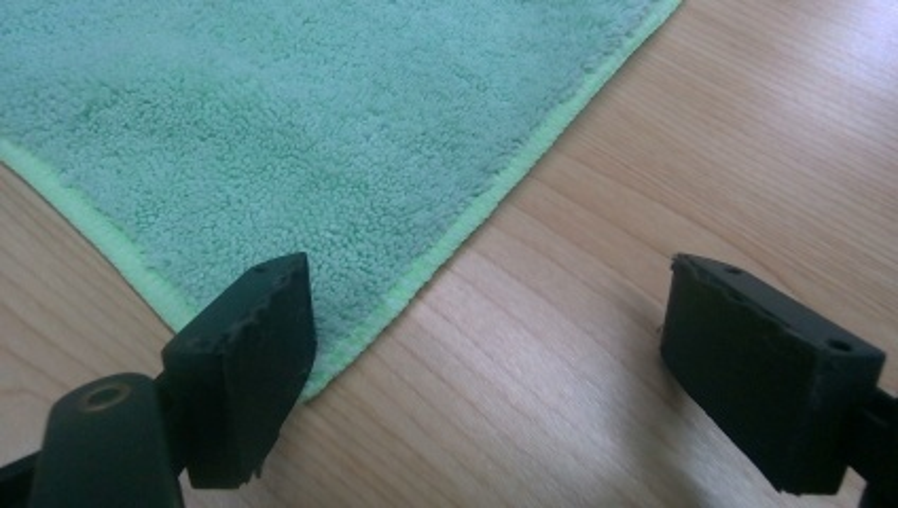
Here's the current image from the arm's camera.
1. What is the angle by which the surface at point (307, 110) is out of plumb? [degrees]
88
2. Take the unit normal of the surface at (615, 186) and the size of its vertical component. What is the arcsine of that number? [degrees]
90
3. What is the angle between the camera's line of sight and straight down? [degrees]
26
